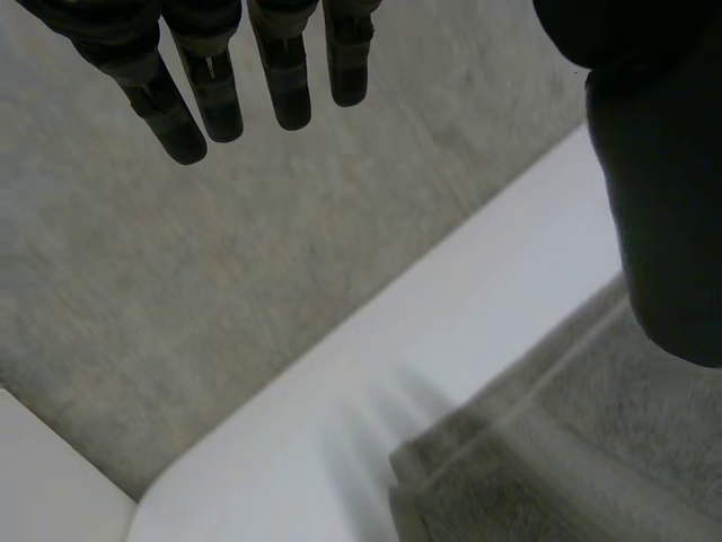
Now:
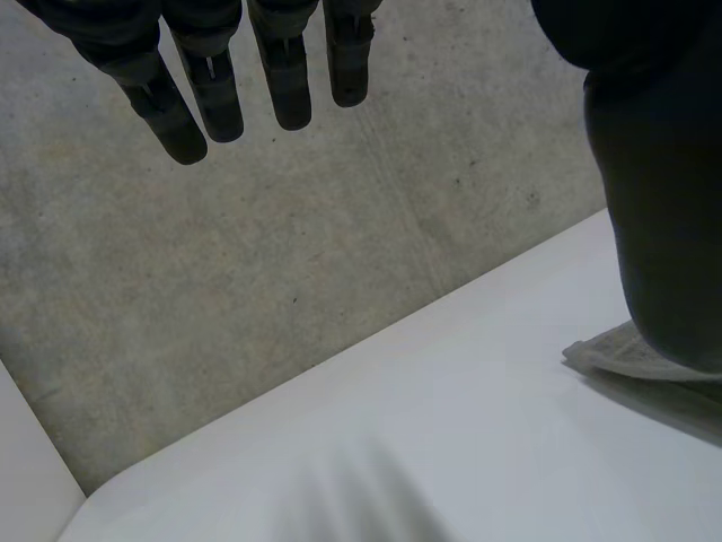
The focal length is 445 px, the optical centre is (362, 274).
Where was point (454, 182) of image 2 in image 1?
[465, 80]
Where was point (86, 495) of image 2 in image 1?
[135, 500]
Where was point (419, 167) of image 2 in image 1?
[422, 69]
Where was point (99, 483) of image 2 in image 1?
[146, 486]
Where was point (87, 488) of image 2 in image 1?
[135, 493]
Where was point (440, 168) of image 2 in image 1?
[447, 66]
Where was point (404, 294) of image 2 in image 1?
[430, 220]
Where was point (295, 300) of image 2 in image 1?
[311, 251]
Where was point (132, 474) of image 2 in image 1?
[179, 472]
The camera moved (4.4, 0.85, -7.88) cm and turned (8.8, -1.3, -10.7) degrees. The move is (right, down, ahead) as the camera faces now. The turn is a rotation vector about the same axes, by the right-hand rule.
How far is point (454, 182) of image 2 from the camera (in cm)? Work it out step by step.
In image 1: (465, 80)
Lens distortion: small
Without the rotation = (465, 80) rotated by (-8.8, 1.3, 10.7) degrees = (497, 177)
Parallax in x = 497 - 454 = 43 px
Pixels from centre = 497 - 362 = 135 px
Depth = (focal length × move right - pixels from centre × move ahead) / parallax = (445 × 4.4 - 135 × (-7.88)) / 43 = (1958 - (-1063.8)) / 43 = 3021.8 / 43 = 70.3 cm
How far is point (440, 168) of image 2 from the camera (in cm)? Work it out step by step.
In image 1: (447, 66)
Lens distortion: small
Without the rotation = (447, 66) rotated by (-8.8, 1.3, 10.7) degrees = (482, 162)
Parallax in x = 482 - 440 = 42 px
Pixels from centre = 482 - 362 = 120 px
Depth = (focal length × move right - pixels from centre × move ahead) / parallax = (445 × 4.4 - 120 × (-7.88)) / 42 = (1958 - (-945.6)) / 42 = 2903.6 / 42 = 69.1 cm
